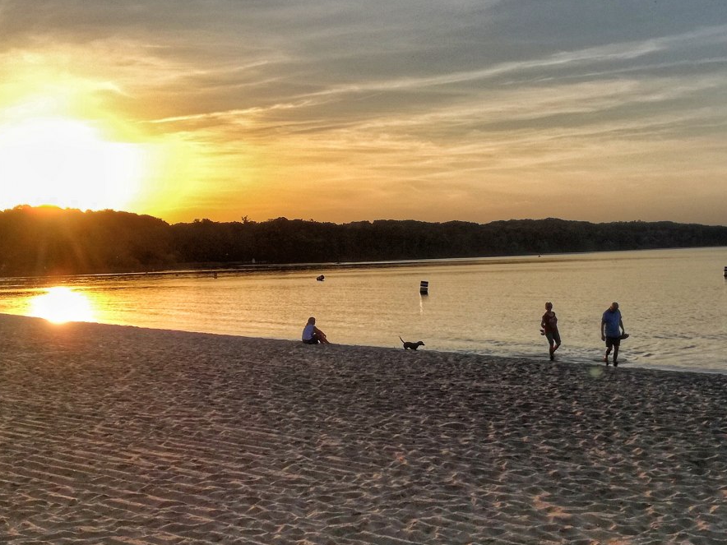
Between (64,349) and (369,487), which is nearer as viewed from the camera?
(369,487)

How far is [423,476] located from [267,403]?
568 cm

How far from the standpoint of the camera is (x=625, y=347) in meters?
29.2

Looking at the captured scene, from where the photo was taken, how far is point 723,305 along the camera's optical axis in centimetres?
5150

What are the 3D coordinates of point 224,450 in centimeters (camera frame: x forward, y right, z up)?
(1085, -194, -248)

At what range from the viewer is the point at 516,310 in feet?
164

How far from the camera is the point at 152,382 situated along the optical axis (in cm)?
1718

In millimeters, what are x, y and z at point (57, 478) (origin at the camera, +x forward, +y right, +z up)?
(9398, -3704, -2499)

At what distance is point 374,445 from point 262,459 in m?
1.71

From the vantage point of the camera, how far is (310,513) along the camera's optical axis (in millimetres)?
8074

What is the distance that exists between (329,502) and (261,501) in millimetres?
745

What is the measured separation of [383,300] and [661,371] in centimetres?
4452

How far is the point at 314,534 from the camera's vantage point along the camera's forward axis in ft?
24.3

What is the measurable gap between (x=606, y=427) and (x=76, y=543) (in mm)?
8196

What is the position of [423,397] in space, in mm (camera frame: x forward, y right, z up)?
(15213, 1151, -2427)

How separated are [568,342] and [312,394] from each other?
59.7ft

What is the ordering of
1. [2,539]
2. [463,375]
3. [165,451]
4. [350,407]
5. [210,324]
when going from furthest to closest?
[210,324], [463,375], [350,407], [165,451], [2,539]

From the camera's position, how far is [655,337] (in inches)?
1301

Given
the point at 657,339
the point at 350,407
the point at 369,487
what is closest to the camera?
the point at 369,487

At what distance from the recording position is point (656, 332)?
35148 millimetres

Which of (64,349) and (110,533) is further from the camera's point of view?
(64,349)

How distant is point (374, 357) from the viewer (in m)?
22.4

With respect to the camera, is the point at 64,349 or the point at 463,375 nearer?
the point at 463,375
